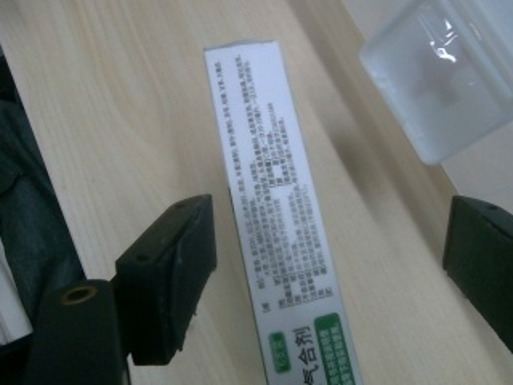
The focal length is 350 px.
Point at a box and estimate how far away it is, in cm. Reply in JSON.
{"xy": [276, 217], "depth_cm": 11.1}
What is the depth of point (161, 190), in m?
0.204
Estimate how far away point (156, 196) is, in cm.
20.3
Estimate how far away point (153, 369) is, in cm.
18.2
